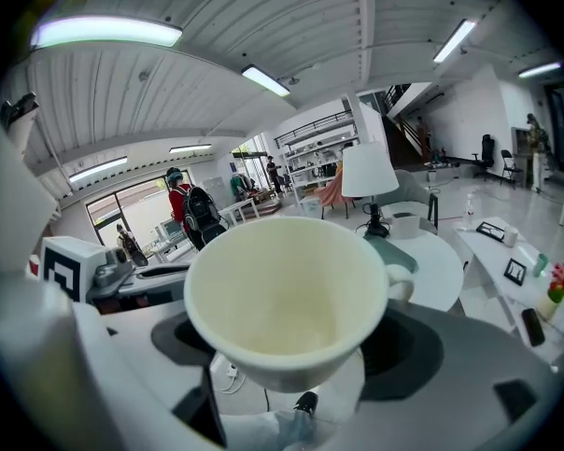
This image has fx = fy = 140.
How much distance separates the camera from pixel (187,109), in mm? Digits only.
1925

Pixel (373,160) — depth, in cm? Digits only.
38.0

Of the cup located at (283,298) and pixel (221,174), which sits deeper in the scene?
pixel (221,174)

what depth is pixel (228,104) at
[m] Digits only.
2.287

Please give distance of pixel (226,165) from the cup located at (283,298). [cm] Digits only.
566.3

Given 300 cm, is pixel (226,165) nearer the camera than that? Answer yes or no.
No

